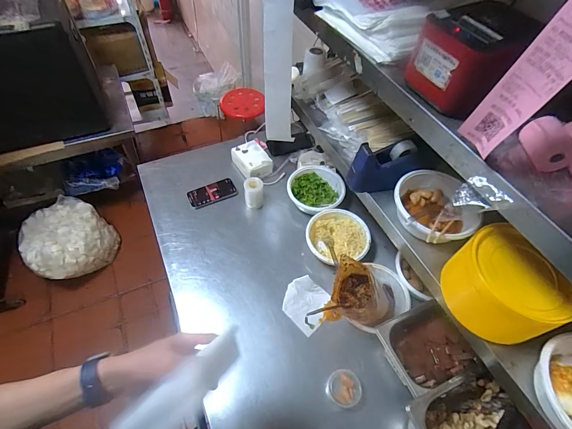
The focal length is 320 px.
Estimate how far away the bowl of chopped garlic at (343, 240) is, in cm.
89.0
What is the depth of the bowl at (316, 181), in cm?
98.2
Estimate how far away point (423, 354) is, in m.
0.675
